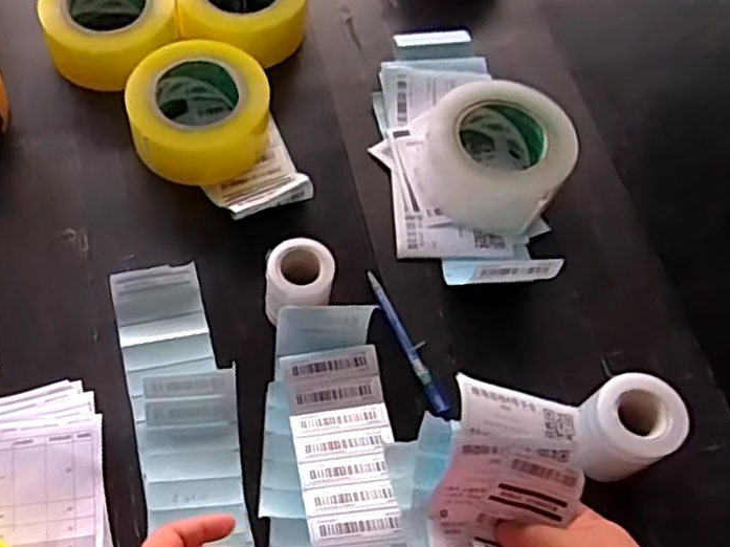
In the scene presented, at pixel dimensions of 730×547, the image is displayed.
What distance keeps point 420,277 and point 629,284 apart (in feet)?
0.576

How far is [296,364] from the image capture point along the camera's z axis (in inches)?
21.25

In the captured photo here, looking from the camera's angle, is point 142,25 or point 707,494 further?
point 142,25

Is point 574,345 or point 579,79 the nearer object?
point 574,345

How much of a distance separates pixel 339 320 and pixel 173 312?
0.448 feet

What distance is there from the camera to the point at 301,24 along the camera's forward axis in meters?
0.738

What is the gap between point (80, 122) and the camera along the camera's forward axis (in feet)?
2.231

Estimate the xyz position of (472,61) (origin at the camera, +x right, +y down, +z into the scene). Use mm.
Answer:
(93, -188, 741)

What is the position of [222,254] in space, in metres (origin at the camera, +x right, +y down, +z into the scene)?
(-0.124, -0.015, 0.625)

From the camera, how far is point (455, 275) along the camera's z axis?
633 mm

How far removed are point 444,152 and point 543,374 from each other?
8.00 inches

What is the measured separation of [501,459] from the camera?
47.3cm

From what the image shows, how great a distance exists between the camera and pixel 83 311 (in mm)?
574

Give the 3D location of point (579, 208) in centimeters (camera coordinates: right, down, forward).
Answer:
(18.2, -5.0, 69.5)

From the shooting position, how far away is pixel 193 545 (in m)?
0.421

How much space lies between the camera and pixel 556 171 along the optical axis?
66.1 centimetres

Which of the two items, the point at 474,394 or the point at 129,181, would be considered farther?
the point at 129,181

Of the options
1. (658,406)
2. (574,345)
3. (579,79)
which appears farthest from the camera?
(579,79)

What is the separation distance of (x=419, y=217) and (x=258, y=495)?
0.930 ft

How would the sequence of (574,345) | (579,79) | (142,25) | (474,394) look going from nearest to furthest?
(474,394) → (574,345) → (142,25) → (579,79)

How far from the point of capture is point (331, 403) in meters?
0.537

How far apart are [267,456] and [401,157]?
0.306m

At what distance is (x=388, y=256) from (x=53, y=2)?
389 millimetres
